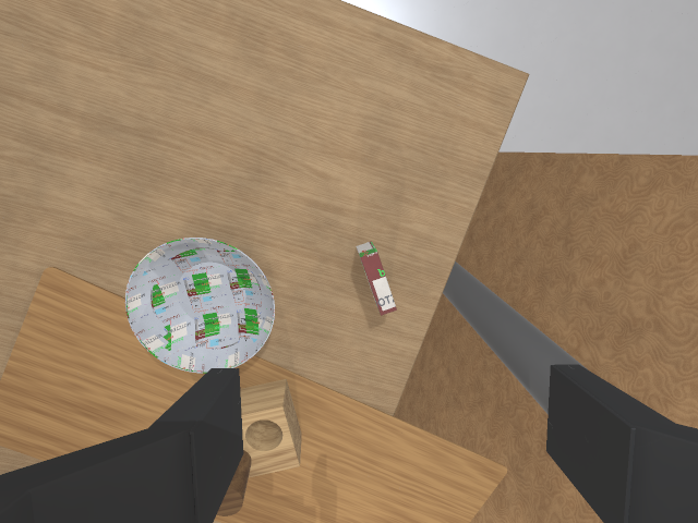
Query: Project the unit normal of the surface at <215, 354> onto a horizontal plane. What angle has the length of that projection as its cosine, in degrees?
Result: 40°
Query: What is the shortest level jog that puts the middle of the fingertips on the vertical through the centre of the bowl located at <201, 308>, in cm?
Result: 18.2cm
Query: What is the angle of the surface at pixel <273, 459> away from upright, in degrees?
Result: 90°
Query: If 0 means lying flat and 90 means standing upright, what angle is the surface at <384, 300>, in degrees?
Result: 0°
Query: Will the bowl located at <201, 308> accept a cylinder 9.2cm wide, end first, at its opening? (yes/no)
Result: yes
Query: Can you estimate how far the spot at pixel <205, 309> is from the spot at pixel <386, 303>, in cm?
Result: 21.9cm
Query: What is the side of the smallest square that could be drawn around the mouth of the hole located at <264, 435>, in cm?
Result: 4.4cm
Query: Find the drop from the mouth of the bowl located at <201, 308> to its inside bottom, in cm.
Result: 4.5cm
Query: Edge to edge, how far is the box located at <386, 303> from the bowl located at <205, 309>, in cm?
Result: 10.3cm
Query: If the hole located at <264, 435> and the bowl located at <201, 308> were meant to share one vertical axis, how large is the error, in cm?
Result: 17.2cm
